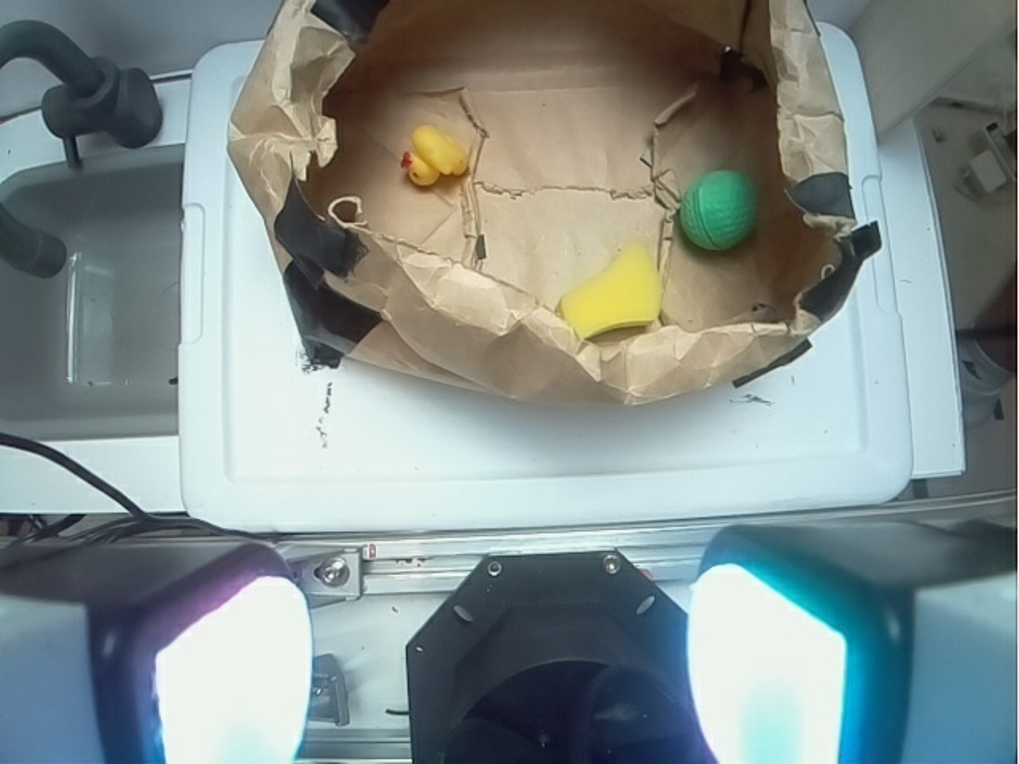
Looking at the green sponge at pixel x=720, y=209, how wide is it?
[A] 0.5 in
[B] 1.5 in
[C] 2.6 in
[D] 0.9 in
B
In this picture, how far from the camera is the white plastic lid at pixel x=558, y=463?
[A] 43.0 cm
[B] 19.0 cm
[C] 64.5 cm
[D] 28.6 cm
D
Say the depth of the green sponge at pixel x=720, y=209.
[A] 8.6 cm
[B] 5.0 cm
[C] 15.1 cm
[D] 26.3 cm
D
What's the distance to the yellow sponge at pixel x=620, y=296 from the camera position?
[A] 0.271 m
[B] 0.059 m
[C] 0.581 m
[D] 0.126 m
A
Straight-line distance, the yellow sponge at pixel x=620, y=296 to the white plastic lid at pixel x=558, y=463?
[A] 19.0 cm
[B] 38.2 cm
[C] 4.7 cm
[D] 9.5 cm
D
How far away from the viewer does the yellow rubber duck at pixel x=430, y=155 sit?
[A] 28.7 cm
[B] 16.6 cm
A
